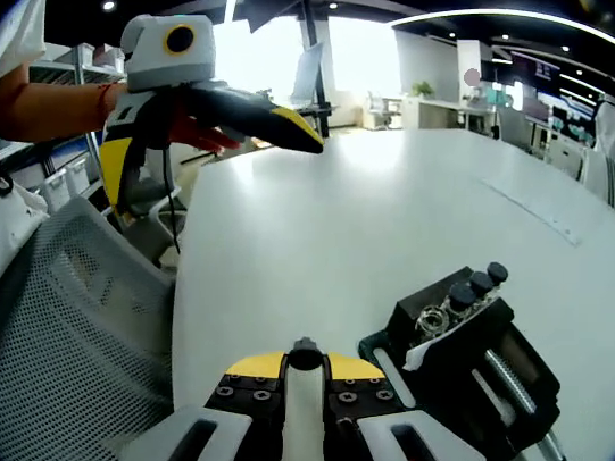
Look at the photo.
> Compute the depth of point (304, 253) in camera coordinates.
27.5 cm
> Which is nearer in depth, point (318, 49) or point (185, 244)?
point (185, 244)
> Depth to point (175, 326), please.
19.9 cm
